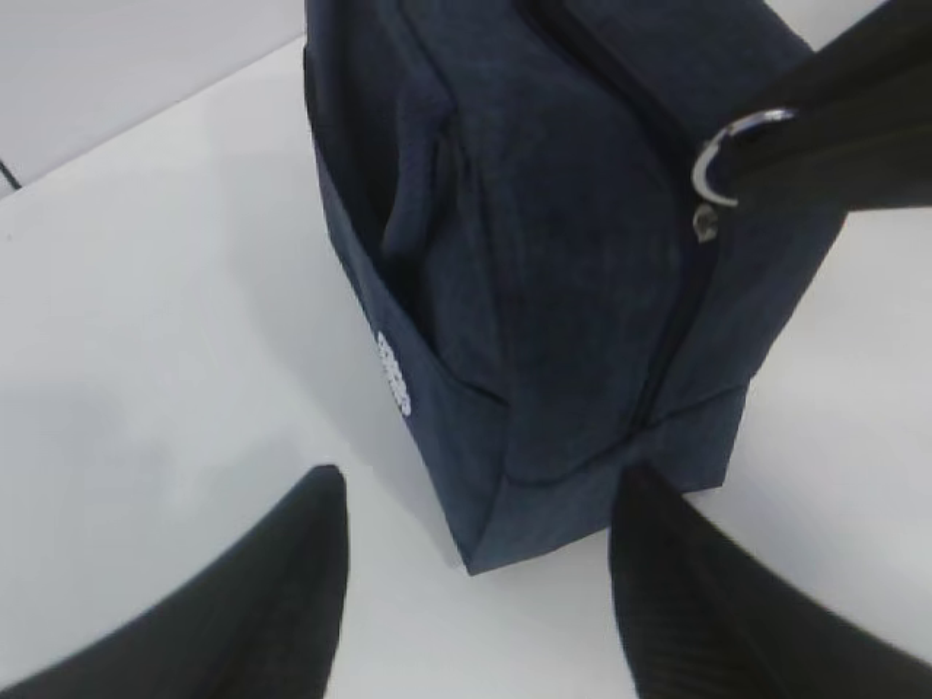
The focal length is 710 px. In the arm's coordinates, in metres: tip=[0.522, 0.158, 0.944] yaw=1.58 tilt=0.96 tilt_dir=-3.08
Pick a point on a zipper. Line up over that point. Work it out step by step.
Zipper: at (696, 268)
Spot straight below the gripper: (503, 683)
Error right in the picture ~ 0.054 m
Error up in the picture ~ 0.073 m
Picture right, in the arm's axes = (cos(yaw), sin(yaw)) = (cos(1.58), sin(1.58)) = (-0.009, 1.000)
Picture up, in the arm's axes = (-sin(yaw), cos(yaw)) = (-1.000, -0.009)
Move = error right * picture right + error up * picture up = 0.054 * (-0.009, 1.000) + 0.073 * (-1.000, -0.009) = (-0.073, 0.053) m
Goal = tip + move = (0.522, 0.158) + (-0.073, 0.053) = (0.449, 0.211) m
Distance to move = sqrt((-0.073)**2 + 0.053**2) = 0.090 m
Already lined up (within 0.02 m)? 0.090 >= 0.02, so no
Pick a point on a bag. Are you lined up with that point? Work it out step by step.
Bag: at (577, 319)
Spot straight below the gripper: (503, 683)
Error right in the picture ~ 0.024 m
Error up in the picture ~ 0.062 m
Picture right, in the arm's axes = (cos(yaw), sin(yaw)) = (cos(1.58), sin(1.58)) = (-0.009, 1.000)
Picture up, in the arm's axes = (-sin(yaw), cos(yaw)) = (-1.000, -0.009)
Move = error right * picture right + error up * picture up = 0.024 * (-0.009, 1.000) + 0.062 * (-1.000, -0.009) = (-0.062, 0.023) m
Goal = tip + move = (0.522, 0.158) + (-0.062, 0.023) = (0.460, 0.181) m
Distance to move = sqrt((-0.062)**2 + 0.023**2) = 0.066 m
Lined up (within 0.02 m)? 0.066 >= 0.02, so no
